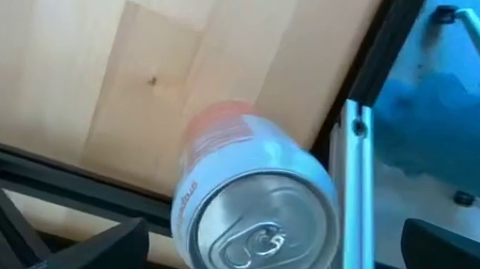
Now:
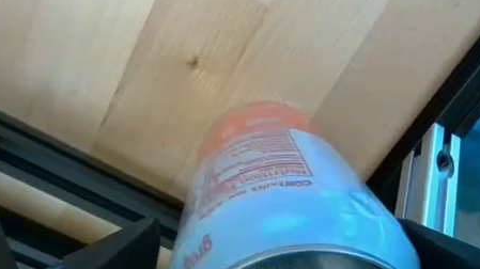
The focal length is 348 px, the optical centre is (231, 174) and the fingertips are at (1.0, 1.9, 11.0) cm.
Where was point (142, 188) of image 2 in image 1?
[130, 188]
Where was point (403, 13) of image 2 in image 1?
[305, 22]
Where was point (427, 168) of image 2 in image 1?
[346, 134]
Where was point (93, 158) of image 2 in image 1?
[84, 170]
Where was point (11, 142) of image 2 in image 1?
[16, 165]
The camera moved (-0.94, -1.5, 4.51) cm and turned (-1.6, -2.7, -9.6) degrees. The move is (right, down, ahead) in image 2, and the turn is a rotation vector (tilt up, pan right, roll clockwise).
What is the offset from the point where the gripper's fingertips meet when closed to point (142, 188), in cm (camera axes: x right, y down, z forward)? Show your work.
In image 1: (130, 188)
Lens distortion: small
Corrected for the turn = (130, 188) rotated by (1.6, 2.7, 9.6) degrees = (147, 163)
Disparity in y = 163 − 188 = -25 px
Pixels from centre = 163 − 174 = -11 px
Depth = (focal length × move down − pixels from centre × move ahead) / disparity = (348 × (-1.5) − (-11) × 4.51) / (-25) = (-522 − (-49.61)) / (-25) = -472.39 / (-25) = 18.9 cm
Right of the camera = (x − centre x) × depth / focal length = (142 − 231) × 18.9 / 348 = -4.8 cm
Down from the camera = (y − centre y) × depth / focal length = (188 − 174) × 18.9 / 348 = 0.8 cm
Offset = (right, down, depth) − fingertips = (-4.8, 0.8, 18.9) − (1.0, 1.9, 11.0) = (-5.8, -1.1, 7.9) cm
Would the fingertips close on that exact spot? no
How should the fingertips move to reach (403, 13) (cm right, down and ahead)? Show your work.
In image 1: (305, 22)
Lens distortion: small
Corrected for the turn = (305, 22) rotated by (1.6, 2.7, 9.6) degrees = (349, 25)
Disparity in x = 349 − 403 = -54 px
Pixels from centre = 349 − 231 = 118 px
Depth = (focal length × move right − pixels from centre × move ahead) / disparity = (348 × (-0.94) − 118 × 4.51) / (-54) = (-327.12 − 532.18) / (-54) = -859.3 / (-54) = 15.9 cm
Right of the camera ≈ 8.0 cm
Down from the camera ≈ -7.5 cm
Offset = (right, down, depth) − fingertips = (8.0, -7.5, 15.9) − (1.0, 1.9, 11.0) = (7.0, -9.4, 4.9) cm
Would the fingertips close on that exact spot? no
